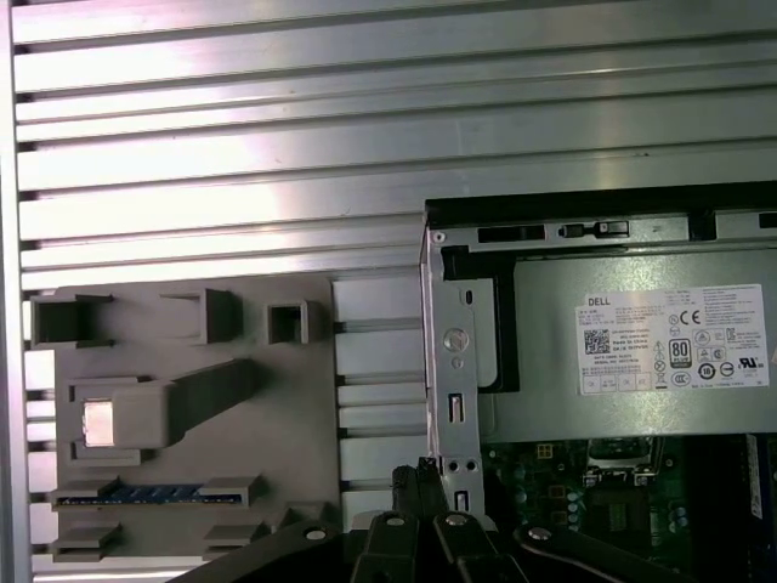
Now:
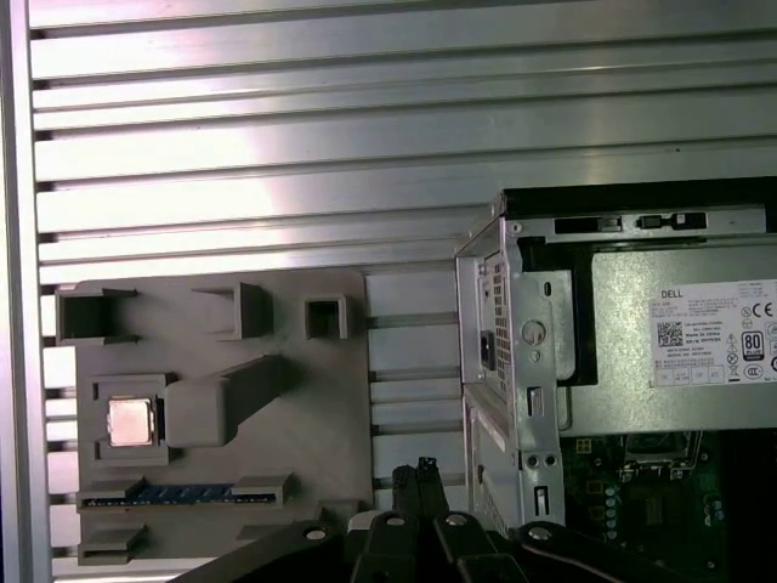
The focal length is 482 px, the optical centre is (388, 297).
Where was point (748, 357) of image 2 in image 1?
[675, 365]
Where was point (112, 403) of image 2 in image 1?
[87, 405]
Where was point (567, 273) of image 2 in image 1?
[489, 282]
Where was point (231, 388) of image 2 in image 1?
[176, 392]
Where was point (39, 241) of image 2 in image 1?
[22, 248]
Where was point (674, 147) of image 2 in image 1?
[641, 152]
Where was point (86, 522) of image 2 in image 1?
[63, 520]
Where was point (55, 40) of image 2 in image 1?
[38, 55]
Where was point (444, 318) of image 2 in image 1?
[411, 323]
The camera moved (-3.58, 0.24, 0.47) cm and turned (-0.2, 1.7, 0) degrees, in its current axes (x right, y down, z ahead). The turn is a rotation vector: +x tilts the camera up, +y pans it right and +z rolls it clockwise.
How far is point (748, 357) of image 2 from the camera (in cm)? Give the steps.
Same point in image 1: (675, 365)
Lens distortion: small
With the camera's turn undone = (675, 365) rotated by (0.2, -1.7, 0) degrees = (656, 362)
Parallax in x = 656 − 748 = -92 px
Pixels from centre = 656 − 388 = 268 px
Depth = (focal length × move right − pixels from centre × move ahead) / parallax = (482 × (-3.58) − 268 × 0.47) / (-92) = (-1725.56 − 125.96) / (-92) = -1851.52 / (-92) = 20.1 cm
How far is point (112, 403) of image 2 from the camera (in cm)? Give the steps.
Same point in image 1: (87, 405)
Lens distortion: small
With the camera's turn undone = (87, 405) rotated by (0.2, -1.7, 0) degrees = (67, 405)
Parallax in x = 67 − 112 = -45 px
Pixels from centre = 67 − 388 = -321 px
Depth = (focal length × move right − pixels from centre × move ahead) / parallax = (482 × (-3.58) − (-321) × 0.47) / (-45) = (-1725.56 − (-150.87)) / (-45) = -1574.69 / (-45) = 35.0 cm
